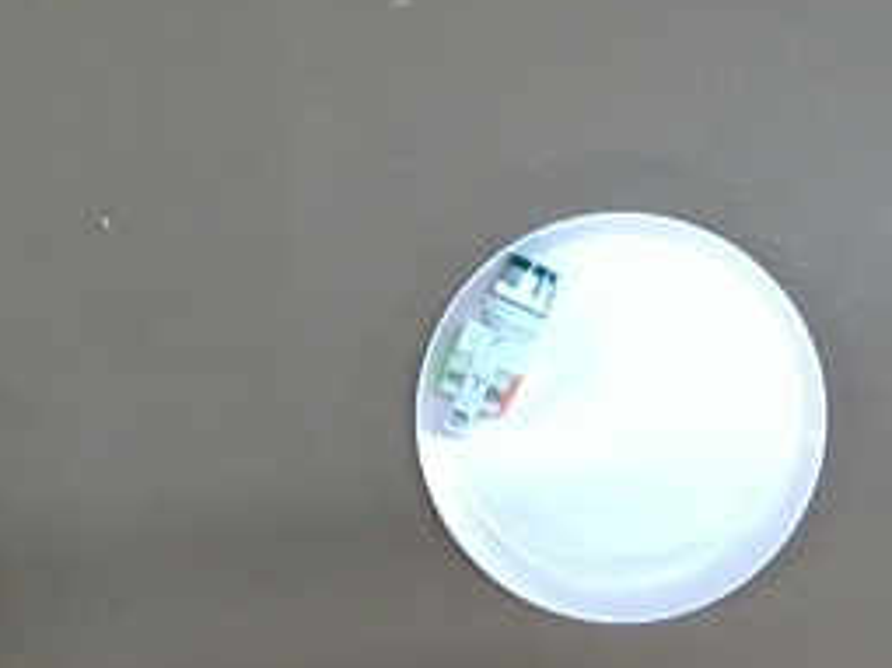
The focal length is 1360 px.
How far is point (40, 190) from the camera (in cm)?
61.5
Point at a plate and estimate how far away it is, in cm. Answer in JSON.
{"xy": [648, 470], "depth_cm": 62.3}
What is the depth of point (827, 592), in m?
0.632
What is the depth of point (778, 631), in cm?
63.4
